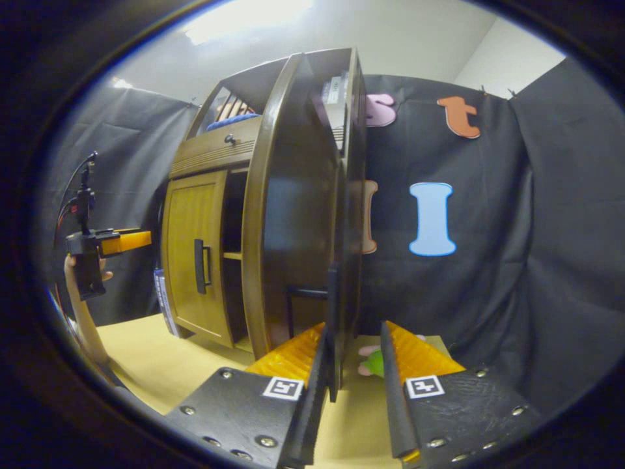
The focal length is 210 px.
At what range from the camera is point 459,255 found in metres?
0.619

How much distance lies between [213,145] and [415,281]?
2.692 feet

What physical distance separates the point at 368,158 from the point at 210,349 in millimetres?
969

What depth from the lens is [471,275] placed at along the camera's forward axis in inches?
23.55

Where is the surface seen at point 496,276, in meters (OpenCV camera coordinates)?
(0.694, 0.185, 0.559)

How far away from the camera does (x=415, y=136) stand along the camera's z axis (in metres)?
0.688

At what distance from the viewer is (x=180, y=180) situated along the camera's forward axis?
519mm

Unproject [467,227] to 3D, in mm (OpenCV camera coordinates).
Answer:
(555, -32, 610)

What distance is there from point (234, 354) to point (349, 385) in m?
0.371

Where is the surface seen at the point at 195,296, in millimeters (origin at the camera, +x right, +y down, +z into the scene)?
(-336, 186, 500)

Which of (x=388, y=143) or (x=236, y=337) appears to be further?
(x=388, y=143)

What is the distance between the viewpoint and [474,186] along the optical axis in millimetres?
600

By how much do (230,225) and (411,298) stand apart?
666mm

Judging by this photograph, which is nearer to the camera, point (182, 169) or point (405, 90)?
point (182, 169)

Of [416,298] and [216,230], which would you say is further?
[416,298]

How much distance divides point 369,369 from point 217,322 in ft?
1.354

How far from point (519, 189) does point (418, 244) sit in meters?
0.543

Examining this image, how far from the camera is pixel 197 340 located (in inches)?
23.10

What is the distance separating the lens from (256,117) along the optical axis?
447 millimetres

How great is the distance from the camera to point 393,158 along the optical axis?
714mm

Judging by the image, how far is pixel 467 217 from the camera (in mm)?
610
